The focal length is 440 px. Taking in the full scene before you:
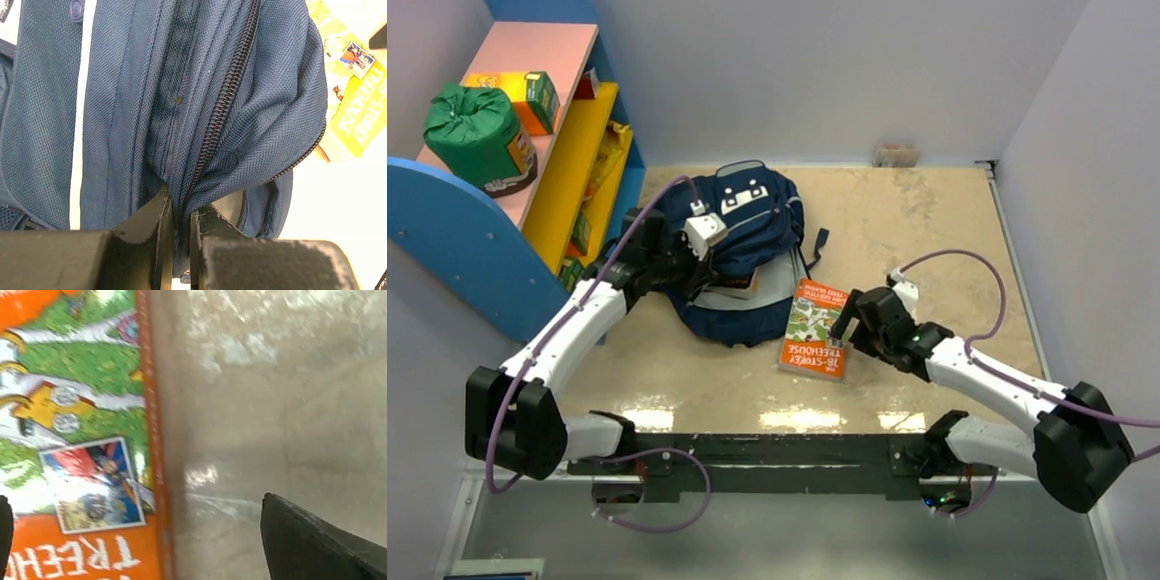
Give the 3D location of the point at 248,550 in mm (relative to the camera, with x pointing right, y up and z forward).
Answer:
(24, -53, 199)

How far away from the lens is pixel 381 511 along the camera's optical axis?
0.180 metres

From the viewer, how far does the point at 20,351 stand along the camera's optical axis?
17.2 centimetres

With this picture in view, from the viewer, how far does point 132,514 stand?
0.610 feet

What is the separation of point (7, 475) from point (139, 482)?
0.199 ft

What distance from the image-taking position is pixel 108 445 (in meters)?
0.179

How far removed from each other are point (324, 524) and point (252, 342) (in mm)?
87

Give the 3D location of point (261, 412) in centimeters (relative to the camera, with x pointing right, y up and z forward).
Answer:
(2.7, 0.9, 18.3)

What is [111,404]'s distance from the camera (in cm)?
17.5

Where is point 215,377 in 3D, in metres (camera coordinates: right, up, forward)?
(0.008, 0.024, 0.185)

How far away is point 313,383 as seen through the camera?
0.176 metres

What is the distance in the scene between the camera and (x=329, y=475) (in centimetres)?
18.2

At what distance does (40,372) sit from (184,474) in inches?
3.06

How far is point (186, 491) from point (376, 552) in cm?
11.2

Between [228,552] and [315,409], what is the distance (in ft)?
0.248

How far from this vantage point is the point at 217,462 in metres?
0.193

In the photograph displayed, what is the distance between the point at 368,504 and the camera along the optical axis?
0.181 meters

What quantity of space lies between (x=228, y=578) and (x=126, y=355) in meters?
0.113
